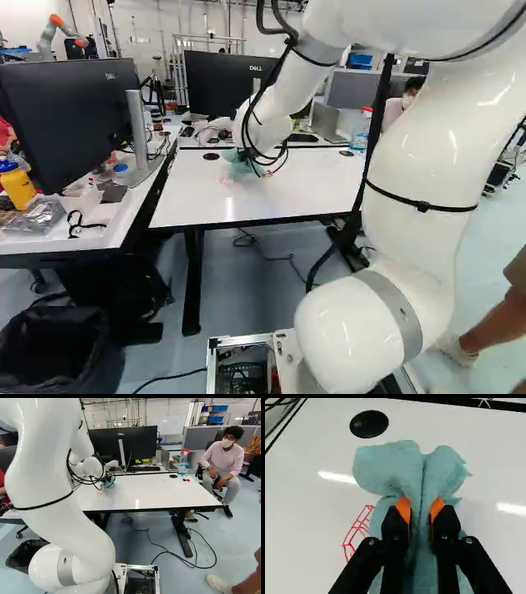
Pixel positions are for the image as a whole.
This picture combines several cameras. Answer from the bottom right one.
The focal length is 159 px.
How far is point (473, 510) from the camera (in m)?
0.263
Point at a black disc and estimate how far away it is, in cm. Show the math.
Location: (369, 424)
Edge pixels: (349, 424), (388, 424)
Apparent size = 388 - 349 = 39 px
Physical size ≈ 8.5 cm
Distance = focal length · physical size / apparent size = 159 · 8.5 / 39 = 34.7 cm
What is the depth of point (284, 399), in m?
0.443
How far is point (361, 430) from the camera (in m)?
0.343
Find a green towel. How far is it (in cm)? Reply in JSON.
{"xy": [388, 468], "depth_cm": 16.0}
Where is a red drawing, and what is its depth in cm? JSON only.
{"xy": [353, 535], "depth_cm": 24.0}
